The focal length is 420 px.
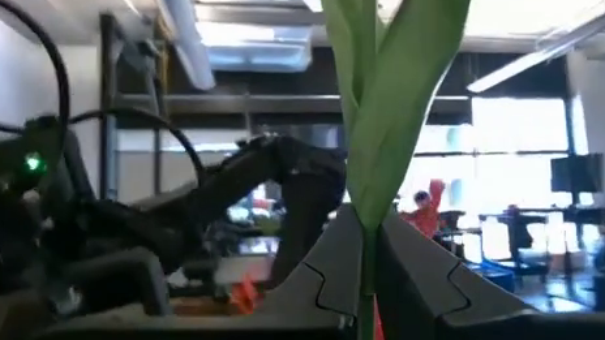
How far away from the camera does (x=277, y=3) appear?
11.636 ft

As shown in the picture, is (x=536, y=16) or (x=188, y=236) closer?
(x=188, y=236)

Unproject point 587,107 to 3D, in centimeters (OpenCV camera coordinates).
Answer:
(290.9, -63.7, 404.2)

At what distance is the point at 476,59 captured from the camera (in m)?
4.20

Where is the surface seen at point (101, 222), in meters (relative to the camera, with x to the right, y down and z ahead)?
(-0.150, 0.039, 0.328)

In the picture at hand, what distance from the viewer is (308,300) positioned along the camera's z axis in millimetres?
62

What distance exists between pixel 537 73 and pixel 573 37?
1.856ft

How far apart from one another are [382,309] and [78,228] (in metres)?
0.29

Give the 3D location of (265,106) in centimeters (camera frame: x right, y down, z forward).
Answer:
(-36.3, -64.5, 428.1)

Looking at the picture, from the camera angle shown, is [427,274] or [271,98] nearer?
[427,274]

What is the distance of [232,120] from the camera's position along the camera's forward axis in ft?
14.04

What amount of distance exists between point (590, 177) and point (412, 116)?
4375 mm

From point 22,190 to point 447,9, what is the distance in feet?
0.90

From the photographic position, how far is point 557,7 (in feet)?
11.41

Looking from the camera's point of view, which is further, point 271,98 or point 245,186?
point 271,98

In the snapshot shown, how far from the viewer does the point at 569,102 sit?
13.346ft

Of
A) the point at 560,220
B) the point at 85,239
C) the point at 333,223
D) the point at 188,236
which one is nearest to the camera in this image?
the point at 333,223

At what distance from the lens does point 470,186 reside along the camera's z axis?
401.5cm

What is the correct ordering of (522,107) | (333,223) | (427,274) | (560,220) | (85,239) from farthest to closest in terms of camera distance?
(522,107) > (560,220) > (85,239) > (333,223) > (427,274)

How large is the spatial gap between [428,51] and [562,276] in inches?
161.04

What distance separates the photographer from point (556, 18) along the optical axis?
364.1 centimetres

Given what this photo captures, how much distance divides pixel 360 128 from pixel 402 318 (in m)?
0.04

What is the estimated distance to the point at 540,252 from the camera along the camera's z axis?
3503mm
